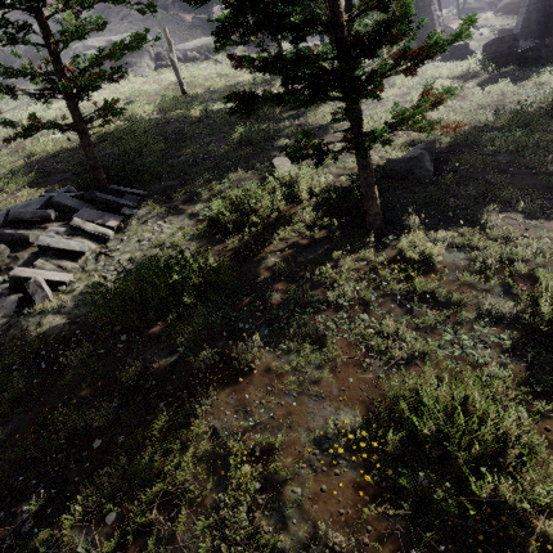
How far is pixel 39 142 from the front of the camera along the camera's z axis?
758 inches

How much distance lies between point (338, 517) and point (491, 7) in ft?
196

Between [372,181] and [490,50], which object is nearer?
[372,181]

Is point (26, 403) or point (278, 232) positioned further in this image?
point (278, 232)

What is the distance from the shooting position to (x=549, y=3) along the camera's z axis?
91.9ft

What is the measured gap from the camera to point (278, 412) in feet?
17.5

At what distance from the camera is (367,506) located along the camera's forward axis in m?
4.28

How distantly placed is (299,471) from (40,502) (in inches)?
128

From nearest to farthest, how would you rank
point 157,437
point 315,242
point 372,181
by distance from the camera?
point 157,437 < point 372,181 < point 315,242

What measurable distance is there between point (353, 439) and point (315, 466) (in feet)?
1.76

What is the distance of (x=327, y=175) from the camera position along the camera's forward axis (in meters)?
11.2

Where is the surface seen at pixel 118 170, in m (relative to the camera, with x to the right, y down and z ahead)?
(-5.80, -3.94, 14.85)

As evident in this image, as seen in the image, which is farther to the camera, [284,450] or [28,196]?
[28,196]

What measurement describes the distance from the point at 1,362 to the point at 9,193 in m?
11.1

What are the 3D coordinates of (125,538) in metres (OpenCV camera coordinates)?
(-1.64, 2.80, 4.71)

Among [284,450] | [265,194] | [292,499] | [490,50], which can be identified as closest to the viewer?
[292,499]

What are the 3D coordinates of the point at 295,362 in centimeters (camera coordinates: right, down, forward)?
(26, 117, 585)

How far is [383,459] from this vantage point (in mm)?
4703

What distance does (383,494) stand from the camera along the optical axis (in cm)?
435

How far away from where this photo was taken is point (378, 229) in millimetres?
8345

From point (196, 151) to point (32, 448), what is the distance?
12.6 meters

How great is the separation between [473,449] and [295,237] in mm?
5604

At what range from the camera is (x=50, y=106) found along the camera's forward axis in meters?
29.5
